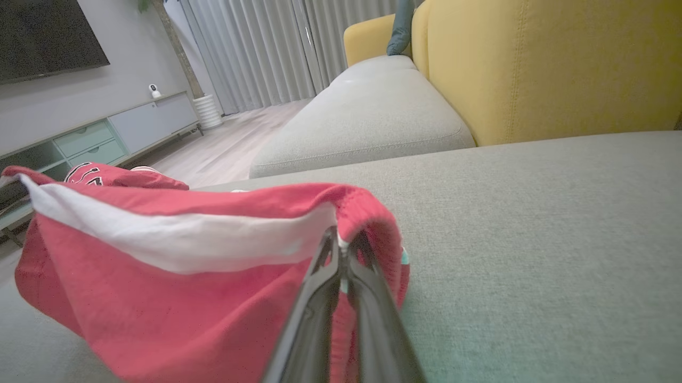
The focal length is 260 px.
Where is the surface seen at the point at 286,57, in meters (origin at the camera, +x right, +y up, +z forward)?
(-0.729, 2.077, 3.462)

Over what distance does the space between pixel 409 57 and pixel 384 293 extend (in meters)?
2.482

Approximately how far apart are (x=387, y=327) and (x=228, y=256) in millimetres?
98

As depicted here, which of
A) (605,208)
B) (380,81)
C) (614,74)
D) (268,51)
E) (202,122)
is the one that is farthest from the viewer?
(268,51)

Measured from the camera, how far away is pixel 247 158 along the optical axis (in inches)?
75.14

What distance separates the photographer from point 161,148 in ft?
9.411

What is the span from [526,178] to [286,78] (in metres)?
3.924

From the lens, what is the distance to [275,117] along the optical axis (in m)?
2.992

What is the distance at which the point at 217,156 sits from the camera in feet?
7.030

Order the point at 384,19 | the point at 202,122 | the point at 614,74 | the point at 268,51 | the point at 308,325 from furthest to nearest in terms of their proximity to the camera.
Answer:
the point at 268,51 > the point at 202,122 > the point at 384,19 > the point at 614,74 > the point at 308,325

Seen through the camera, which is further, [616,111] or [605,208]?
[616,111]

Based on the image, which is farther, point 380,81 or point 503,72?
point 380,81

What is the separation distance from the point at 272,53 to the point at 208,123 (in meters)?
1.262

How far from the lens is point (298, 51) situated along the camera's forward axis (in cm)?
341.0

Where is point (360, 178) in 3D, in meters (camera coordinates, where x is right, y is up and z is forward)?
(0.027, 0.046, 0.358)

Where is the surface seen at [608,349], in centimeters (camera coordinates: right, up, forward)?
(14.3, -7.3, 13.2)

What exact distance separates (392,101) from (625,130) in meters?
0.524

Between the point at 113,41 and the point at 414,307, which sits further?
the point at 113,41

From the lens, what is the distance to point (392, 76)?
46.94 inches

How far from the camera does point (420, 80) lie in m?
1.081

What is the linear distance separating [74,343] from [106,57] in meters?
3.156

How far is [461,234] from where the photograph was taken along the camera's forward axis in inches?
8.71

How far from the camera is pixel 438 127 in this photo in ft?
1.916
